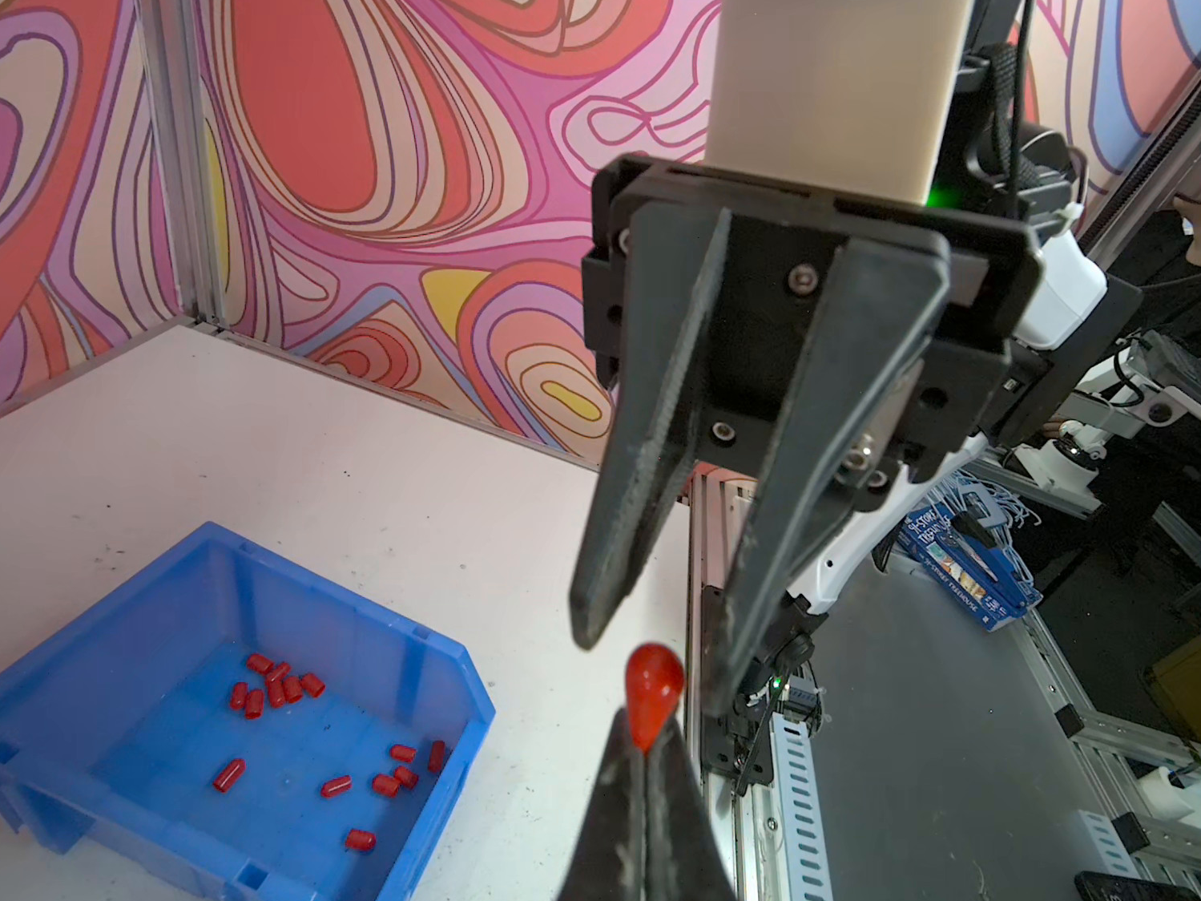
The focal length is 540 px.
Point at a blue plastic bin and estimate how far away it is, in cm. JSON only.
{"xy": [98, 737], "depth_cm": 34.6}
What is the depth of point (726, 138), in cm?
12.8
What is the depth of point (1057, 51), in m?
0.52
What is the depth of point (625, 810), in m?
0.07
